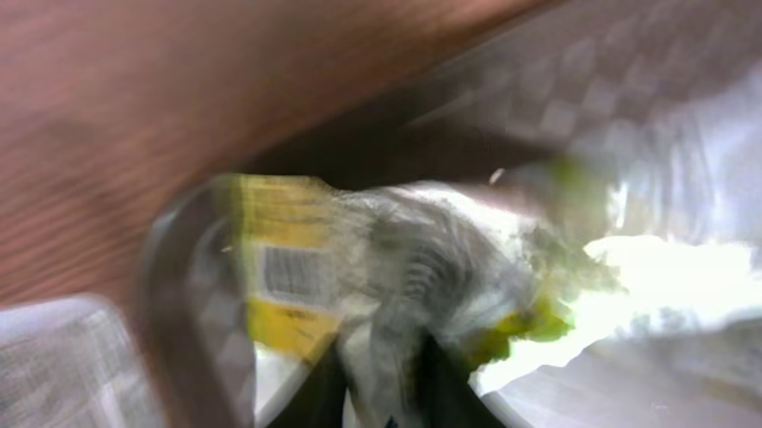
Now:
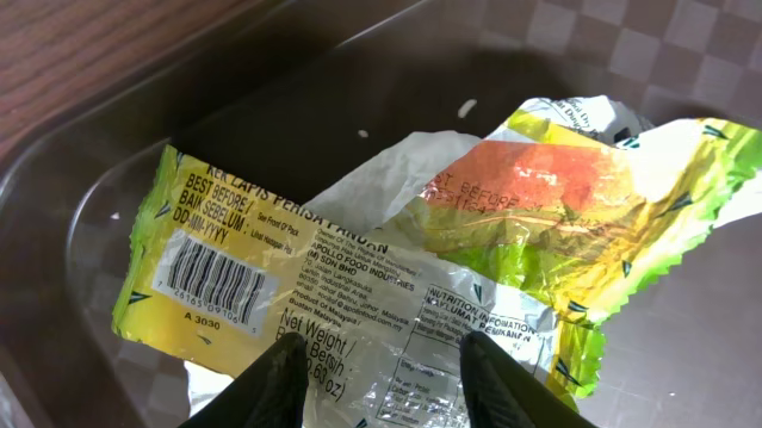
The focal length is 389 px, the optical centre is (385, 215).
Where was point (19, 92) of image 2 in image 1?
[167, 157]
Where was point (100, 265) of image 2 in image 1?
[215, 287]
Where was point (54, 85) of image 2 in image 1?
[191, 152]
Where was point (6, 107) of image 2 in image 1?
[157, 168]
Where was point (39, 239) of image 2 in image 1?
[174, 265]
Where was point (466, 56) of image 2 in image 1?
[496, 139]
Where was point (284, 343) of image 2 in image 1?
on the gripper
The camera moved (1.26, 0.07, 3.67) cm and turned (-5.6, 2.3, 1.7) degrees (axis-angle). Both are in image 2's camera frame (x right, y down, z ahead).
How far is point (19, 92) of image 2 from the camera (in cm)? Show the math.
Match in image 1: (167, 157)
Lens distortion: small
Corrected for the turn = (167, 157) rotated by (5.6, -2.3, -1.7) degrees = (139, 123)
Parallax in x = 139 - 19 = 120 px
Pixels from centre = 139 - 385 = -246 px
Depth = (focal length · move right - pixels from centre · move ahead) / parallax = (389 · 1.26 - (-246) · 3.67) / 120 = (490.14 - (-902.82)) / 120 = 1392.96 / 120 = 11.6 cm
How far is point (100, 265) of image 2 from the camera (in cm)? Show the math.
Match in image 1: (215, 287)
Lens distortion: small
Corrected for the turn = (215, 287) rotated by (5.6, -2.3, -1.7) degrees = (200, 254)
Parallax in x = 200 - 100 = 100 px
Pixels from centre = 200 - 385 = -185 px
Depth = (focal length · move right - pixels from centre · move ahead) / parallax = (389 · 1.26 - (-185) · 3.67) / 100 = (490.14 - (-678.95)) / 100 = 1169.09 / 100 = 11.7 cm
